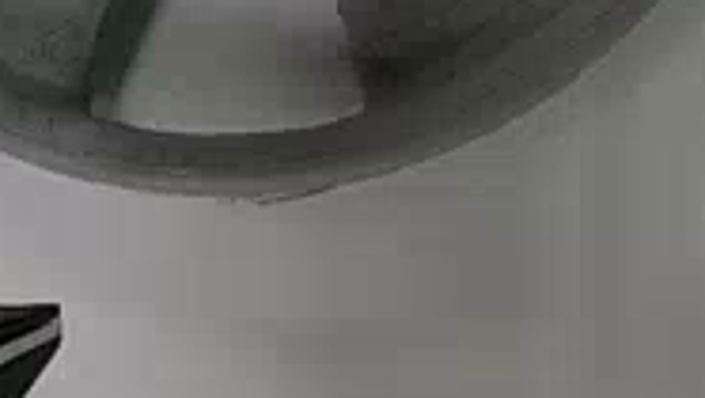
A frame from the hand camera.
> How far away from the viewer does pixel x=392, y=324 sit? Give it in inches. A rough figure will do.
10
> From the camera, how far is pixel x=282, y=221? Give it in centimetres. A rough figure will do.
25
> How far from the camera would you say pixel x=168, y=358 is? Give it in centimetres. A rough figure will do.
26
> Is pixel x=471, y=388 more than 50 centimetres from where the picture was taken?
nope
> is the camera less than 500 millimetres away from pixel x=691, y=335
yep
